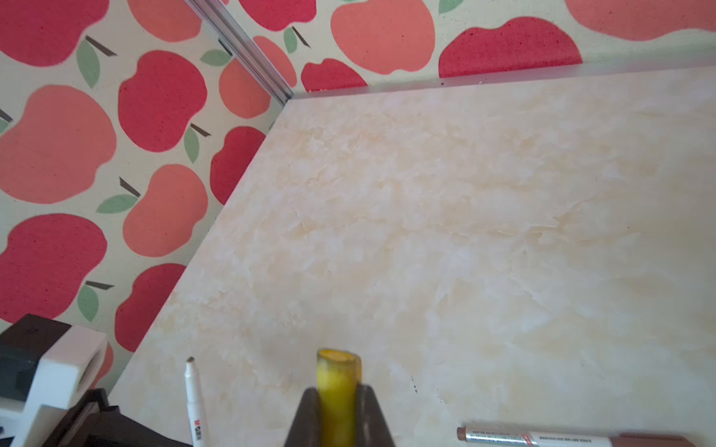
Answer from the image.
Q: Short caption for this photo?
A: Gripper above a tabletop with markers
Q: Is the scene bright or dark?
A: fairly bright
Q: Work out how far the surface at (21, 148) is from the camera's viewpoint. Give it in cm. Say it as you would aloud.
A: Forty-seven centimetres
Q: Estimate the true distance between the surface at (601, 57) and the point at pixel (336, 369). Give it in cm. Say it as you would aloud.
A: Forty-seven centimetres
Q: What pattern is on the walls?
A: red and pink apples
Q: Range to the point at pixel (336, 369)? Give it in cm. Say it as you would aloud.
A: Nine centimetres
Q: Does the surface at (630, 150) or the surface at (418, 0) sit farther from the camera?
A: The surface at (418, 0)
